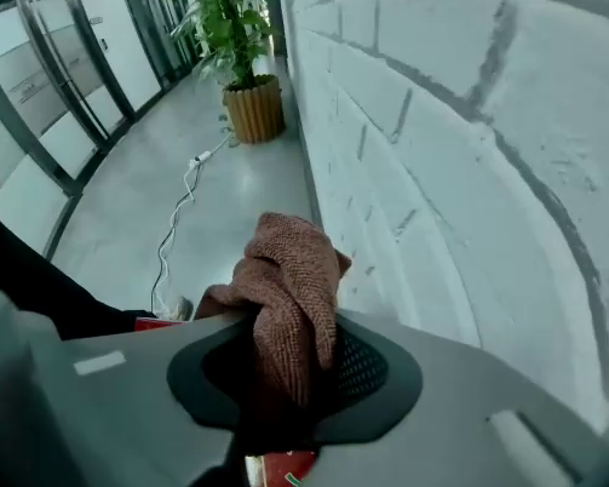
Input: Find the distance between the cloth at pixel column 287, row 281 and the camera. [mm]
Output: 96 mm.
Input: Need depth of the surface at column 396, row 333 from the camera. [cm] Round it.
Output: 7 cm.
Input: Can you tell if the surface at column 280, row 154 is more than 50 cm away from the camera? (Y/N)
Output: Y.
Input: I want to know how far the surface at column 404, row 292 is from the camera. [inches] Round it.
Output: 6 in.
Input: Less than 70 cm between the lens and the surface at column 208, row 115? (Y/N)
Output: N.
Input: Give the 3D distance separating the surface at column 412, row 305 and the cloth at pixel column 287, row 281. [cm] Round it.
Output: 11 cm.
